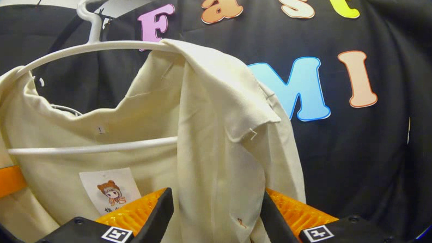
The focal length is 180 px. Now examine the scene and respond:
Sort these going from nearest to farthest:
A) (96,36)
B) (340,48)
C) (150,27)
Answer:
(96,36)
(340,48)
(150,27)

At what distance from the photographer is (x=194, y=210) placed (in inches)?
5.44

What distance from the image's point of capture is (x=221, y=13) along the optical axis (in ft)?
2.37

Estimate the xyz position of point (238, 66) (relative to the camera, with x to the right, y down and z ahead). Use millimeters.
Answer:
(20, -55, 145)

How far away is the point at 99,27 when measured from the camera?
0.356ft

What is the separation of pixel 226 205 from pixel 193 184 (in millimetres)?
34

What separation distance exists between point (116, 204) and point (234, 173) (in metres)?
0.13

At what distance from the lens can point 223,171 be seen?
0.408 ft

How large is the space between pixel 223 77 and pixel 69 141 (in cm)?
15.4

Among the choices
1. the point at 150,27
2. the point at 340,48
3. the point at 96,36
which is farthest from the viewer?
the point at 150,27

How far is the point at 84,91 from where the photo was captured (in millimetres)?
798

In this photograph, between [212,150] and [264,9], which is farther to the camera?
[264,9]

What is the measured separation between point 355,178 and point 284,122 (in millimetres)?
874

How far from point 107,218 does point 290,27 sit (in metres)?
0.91

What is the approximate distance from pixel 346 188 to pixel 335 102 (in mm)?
528

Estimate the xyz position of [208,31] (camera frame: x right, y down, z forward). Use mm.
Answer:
(-34, -503, 750)

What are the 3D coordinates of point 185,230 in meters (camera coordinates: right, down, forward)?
(-0.031, 0.127, 0.142)

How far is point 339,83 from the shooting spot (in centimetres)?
61.7

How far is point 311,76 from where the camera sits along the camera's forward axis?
64.5 cm

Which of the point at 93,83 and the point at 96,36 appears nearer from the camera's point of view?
the point at 96,36

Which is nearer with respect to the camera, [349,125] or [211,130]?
[211,130]

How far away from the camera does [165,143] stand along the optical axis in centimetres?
14.2

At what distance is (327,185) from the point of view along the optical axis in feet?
2.27
